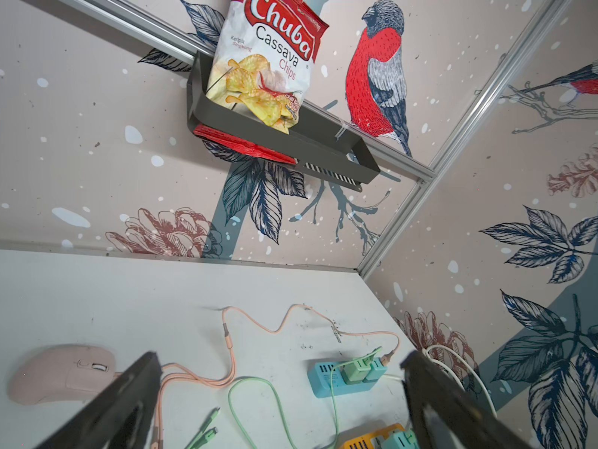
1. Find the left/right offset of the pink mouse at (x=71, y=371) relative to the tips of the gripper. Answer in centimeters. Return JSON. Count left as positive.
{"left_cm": 26.8}
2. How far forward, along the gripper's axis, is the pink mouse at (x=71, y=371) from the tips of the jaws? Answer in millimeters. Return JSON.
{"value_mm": 144}
